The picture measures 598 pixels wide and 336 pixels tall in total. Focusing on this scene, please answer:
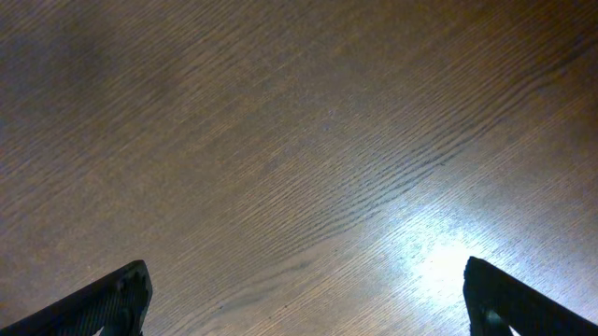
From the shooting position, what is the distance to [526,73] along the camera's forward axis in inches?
10.30

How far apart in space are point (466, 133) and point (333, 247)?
0.15 metres

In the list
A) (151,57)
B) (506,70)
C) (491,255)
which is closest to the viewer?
(151,57)

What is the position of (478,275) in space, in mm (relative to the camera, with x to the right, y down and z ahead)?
(53, 32, 87)

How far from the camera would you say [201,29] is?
0.762 feet

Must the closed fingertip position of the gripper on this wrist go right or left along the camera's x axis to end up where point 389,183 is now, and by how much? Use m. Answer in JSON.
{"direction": "right", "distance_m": 0.080}

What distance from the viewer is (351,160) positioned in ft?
0.84

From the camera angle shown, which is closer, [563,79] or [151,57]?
[151,57]

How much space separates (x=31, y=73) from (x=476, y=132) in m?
0.36

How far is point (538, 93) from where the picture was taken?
26.5 cm

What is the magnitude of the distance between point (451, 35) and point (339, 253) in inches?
8.20

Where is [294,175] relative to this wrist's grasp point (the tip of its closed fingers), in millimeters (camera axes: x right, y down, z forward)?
(-1, -27, 159)

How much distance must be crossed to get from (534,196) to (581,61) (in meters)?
0.12

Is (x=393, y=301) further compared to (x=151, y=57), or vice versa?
(x=393, y=301)

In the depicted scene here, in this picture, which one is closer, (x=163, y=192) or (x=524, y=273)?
(x=163, y=192)

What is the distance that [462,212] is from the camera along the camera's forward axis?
0.893 feet

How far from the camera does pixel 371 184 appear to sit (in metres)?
0.26

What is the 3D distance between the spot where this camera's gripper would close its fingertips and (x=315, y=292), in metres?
0.19

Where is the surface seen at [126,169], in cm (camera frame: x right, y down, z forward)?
(-13.5, 0.2, 23.9)

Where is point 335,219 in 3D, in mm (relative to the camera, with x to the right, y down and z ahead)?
(34, 46, 261)

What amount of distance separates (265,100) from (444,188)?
0.17m

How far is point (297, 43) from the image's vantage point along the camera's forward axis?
0.24 meters

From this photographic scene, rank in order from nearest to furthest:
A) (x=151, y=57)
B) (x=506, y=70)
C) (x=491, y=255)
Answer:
1. (x=151, y=57)
2. (x=506, y=70)
3. (x=491, y=255)

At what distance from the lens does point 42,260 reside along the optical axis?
241mm

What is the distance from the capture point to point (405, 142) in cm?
25.9

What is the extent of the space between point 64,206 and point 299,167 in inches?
7.48

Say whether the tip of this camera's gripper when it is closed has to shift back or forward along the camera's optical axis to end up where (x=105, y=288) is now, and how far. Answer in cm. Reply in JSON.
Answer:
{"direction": "back", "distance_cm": 2.1}
